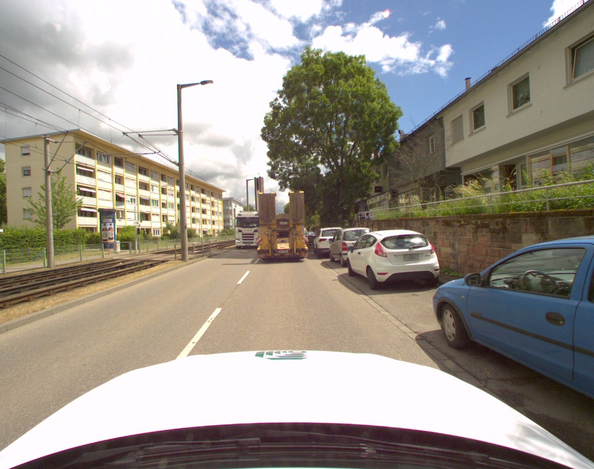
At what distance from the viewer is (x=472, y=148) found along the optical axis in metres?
16.3

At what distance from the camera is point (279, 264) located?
49.6 feet

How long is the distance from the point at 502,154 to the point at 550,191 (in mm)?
10887

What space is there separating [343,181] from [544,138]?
14.6 metres

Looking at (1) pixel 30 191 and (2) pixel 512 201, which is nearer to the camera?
(2) pixel 512 201

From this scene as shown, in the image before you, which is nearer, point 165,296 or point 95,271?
point 165,296

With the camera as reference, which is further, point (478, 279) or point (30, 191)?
point (30, 191)

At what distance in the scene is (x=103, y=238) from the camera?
29.0 metres

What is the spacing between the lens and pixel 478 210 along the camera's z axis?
8.36 m

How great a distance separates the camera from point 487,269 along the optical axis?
365 centimetres

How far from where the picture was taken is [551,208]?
20.7ft

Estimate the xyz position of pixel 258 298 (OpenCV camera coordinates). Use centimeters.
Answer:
(-93, 148, 735)

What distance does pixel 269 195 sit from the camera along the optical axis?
50.2ft

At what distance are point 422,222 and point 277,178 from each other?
22.3 metres

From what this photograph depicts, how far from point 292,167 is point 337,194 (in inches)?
332

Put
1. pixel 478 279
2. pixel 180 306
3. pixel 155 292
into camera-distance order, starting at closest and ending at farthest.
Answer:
pixel 478 279 → pixel 180 306 → pixel 155 292

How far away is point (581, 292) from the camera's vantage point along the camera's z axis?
8.40 ft

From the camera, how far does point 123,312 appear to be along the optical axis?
20.3 ft

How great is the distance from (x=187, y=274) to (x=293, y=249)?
561 centimetres

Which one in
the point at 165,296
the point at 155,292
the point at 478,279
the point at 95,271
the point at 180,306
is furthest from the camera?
the point at 95,271

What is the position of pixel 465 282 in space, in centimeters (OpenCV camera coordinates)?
(180, 50, 355)

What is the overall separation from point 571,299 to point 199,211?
80453 millimetres

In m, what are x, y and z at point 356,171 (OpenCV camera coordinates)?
(4.55, -4.85, 24.87)
